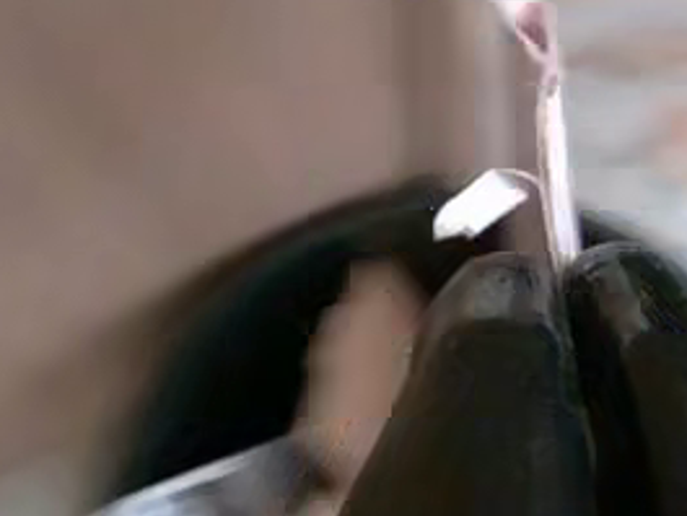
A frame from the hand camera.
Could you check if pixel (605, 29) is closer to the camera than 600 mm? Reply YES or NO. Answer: NO
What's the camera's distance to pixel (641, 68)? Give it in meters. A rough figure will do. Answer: 0.79 m
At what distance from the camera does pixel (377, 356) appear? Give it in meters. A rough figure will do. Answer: 0.45 m
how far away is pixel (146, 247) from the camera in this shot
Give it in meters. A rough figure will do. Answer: 0.42 m
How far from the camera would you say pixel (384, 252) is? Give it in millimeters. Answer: 461 mm
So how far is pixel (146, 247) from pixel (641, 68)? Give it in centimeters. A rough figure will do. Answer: 50 cm
